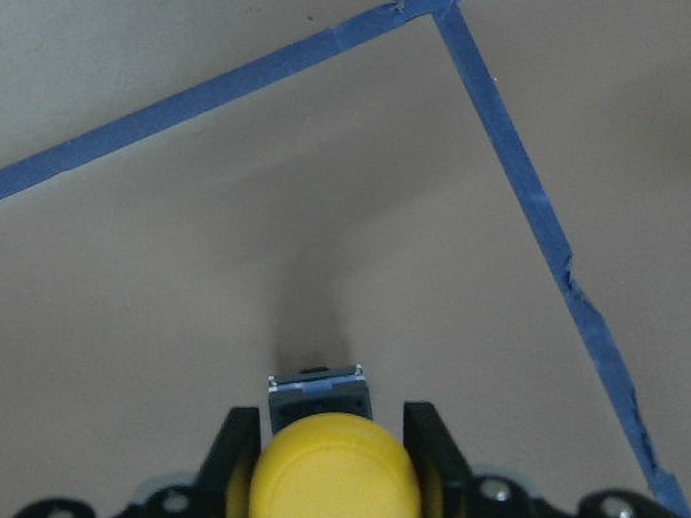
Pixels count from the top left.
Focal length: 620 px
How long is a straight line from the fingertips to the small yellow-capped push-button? Right now, the small yellow-capped push-button is 0.8 inches from the gripper tips.
